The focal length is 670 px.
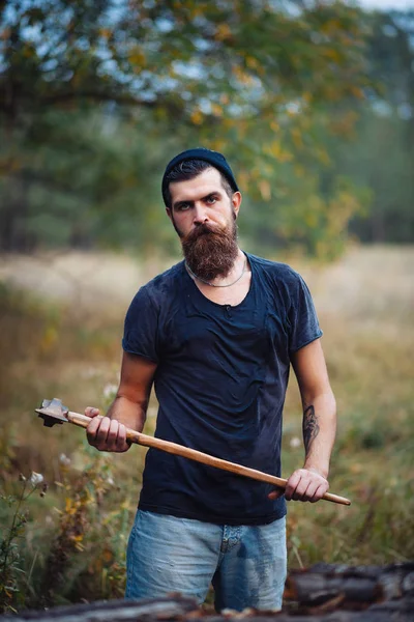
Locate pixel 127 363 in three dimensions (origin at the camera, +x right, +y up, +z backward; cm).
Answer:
(-32, -21, -269)

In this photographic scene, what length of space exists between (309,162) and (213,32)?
4.71m

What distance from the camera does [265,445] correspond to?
2.58 m

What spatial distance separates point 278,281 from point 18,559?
175cm

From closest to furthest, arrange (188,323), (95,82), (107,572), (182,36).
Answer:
(188,323)
(107,572)
(182,36)
(95,82)

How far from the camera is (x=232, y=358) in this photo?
102 inches

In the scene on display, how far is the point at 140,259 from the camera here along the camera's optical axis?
44.1 feet

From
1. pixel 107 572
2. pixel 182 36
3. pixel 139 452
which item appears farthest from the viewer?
pixel 182 36

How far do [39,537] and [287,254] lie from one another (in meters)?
10.2

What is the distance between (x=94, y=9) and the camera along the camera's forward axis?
5.76 metres

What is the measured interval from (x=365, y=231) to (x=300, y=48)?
182 feet

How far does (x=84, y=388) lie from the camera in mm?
8484

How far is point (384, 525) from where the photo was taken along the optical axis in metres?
4.50

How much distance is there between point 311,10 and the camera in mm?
7086

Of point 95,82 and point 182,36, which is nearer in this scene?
point 182,36

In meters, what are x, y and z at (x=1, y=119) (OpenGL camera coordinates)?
(-2.64, 2.46, -8.64)

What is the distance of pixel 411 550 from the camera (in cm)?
428

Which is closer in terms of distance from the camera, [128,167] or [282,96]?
[282,96]

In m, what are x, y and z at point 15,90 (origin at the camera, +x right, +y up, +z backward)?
(-2.02, 2.31, -7.07)

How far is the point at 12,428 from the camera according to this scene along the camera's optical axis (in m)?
4.57

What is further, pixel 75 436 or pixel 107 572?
pixel 75 436

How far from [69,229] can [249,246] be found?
2331 cm

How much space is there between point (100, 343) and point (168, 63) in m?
6.02
